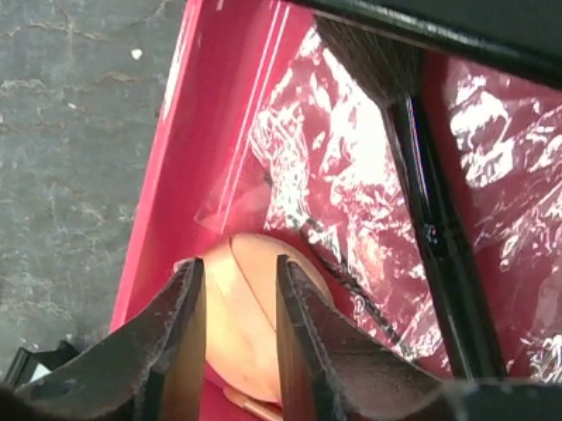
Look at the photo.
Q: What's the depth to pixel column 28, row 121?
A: Roughly 394 mm from the viewpoint.
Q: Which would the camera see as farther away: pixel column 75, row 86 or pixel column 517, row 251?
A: Pixel column 75, row 86 is the more distant one.
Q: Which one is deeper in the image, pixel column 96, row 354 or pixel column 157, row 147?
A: Farther: pixel column 157, row 147
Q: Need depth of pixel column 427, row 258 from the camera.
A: It's about 174 mm away.
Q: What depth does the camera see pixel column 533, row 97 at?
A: It's roughly 165 mm from the lens.
